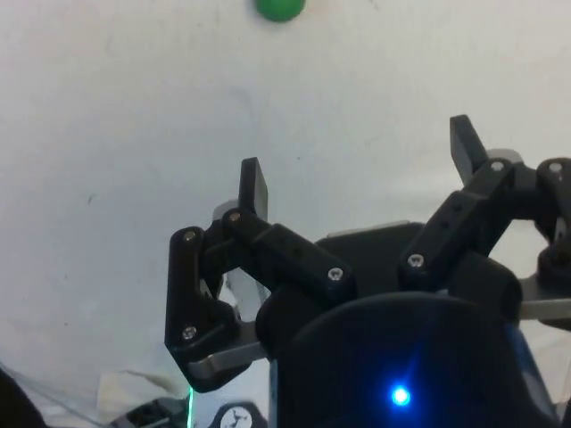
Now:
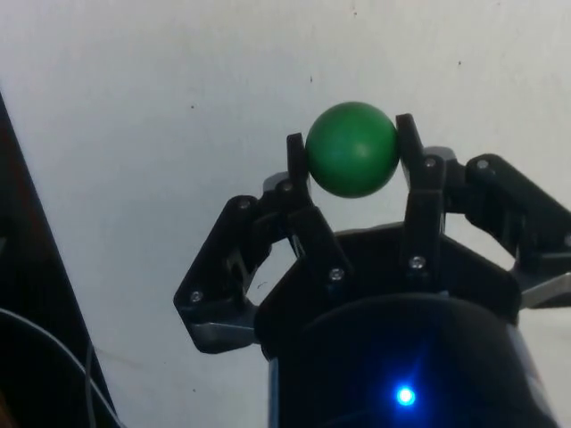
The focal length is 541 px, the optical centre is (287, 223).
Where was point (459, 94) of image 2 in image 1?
out of view
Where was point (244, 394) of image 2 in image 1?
[118, 319]
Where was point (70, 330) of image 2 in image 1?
out of view
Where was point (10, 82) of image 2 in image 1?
out of view
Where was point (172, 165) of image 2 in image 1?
out of view
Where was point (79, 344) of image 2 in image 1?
out of view
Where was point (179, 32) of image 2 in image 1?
out of view
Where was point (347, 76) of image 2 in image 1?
out of view
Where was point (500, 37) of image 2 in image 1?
out of view
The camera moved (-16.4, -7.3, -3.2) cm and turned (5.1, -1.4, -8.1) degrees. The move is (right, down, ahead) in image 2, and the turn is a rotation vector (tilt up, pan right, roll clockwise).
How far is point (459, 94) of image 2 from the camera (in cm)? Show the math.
In image 1: out of view, so can't triangulate
Estimated depth ≈ 47.9 cm
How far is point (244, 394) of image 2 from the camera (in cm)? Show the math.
In image 1: (118, 319)
Lens distortion: small
Without the rotation = (118, 319) rotated by (-5.1, 1.4, 8.1) degrees = (114, 344)
Shift in x = 114 − 244 = -130 px
Pixels from centre = 114 − 287 = -173 px
Depth = (focal length × move right − pixels from centre × move ahead) / shift = (541 × (-16.4) − (-173) × (-3.2)) / (-130) = (-8872.4 − 553.6) / (-130) = -9426 / (-130) = 72.5 cm
